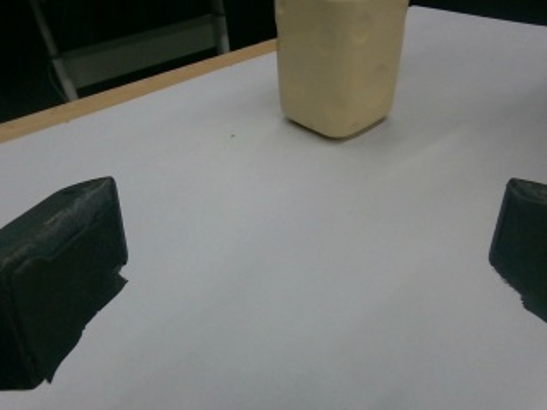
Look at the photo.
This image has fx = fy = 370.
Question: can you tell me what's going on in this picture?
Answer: a robot gripper's two dark fingers are open over a white tabletop with a wooden-looking edge. a cream-coloured object with rounded corners stands near the far side, with its top out of frame. the background beyond the table is mostly dark.

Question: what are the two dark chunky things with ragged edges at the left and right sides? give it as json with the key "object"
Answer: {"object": "gripper fingers"}

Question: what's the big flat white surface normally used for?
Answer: putting things on or working at

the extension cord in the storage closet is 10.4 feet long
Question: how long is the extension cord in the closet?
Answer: 10.4 feet

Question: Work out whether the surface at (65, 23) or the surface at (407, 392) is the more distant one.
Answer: The surface at (65, 23).

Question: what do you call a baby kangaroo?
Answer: a joey

